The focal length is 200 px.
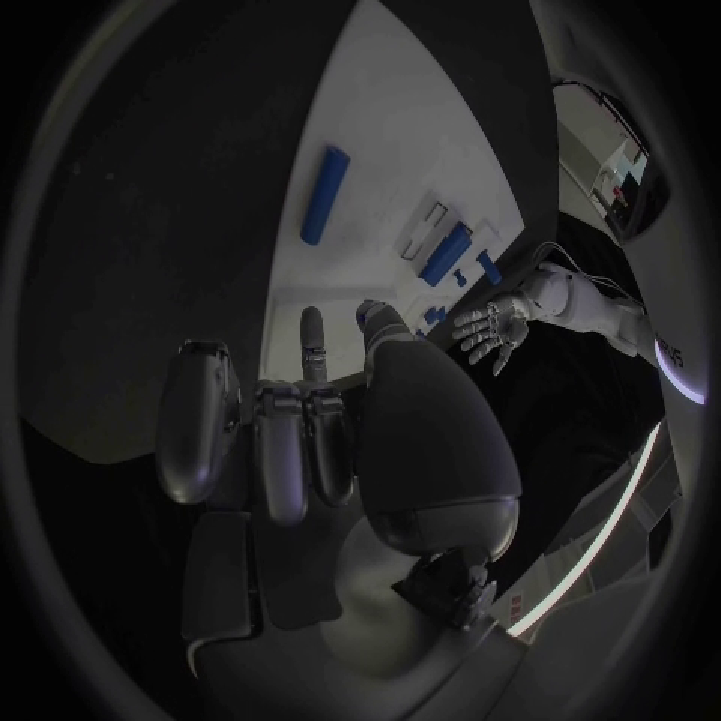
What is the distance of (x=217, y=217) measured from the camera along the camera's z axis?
0.092 m

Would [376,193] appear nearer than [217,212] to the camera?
No

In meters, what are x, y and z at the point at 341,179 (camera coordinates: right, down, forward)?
(-0.008, -0.081, 0.095)

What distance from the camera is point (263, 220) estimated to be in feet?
0.363

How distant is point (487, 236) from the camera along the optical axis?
8.96 inches

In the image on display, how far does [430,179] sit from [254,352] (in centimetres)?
22.2

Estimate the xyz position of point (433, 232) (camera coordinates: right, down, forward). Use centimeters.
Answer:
(7.4, -9.8, 17.0)

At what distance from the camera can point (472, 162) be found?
132 millimetres

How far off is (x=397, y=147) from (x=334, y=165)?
0.053 m

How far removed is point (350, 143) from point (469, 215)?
0.548 ft

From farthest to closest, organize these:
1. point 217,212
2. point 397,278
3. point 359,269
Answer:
point 397,278, point 359,269, point 217,212

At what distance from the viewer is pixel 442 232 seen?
17.2cm

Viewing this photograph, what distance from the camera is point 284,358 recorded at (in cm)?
24.0

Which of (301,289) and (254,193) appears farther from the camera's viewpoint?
(301,289)

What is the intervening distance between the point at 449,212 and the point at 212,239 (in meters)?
0.192

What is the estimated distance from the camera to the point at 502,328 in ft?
1.241

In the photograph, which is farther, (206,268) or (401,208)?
(401,208)

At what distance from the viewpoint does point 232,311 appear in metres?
0.153

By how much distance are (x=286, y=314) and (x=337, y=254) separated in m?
0.065

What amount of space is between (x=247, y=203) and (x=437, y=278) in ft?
0.635

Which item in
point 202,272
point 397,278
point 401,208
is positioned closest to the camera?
point 202,272

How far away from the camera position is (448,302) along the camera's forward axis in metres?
0.365

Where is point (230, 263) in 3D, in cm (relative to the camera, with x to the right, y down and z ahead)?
(-8.9, -5.5, 12.1)
